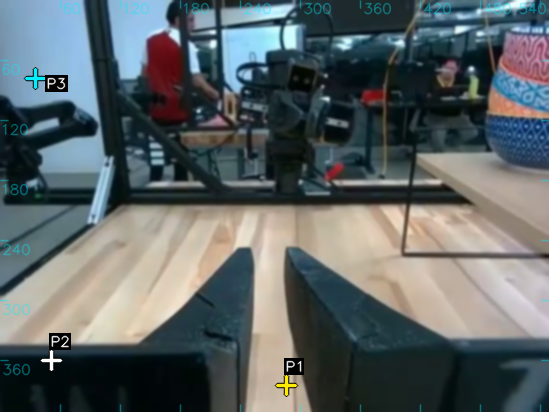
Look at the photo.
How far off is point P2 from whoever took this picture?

3 cm

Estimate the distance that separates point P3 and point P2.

448 cm

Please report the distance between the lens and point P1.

32 cm

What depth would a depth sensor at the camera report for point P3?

358 cm

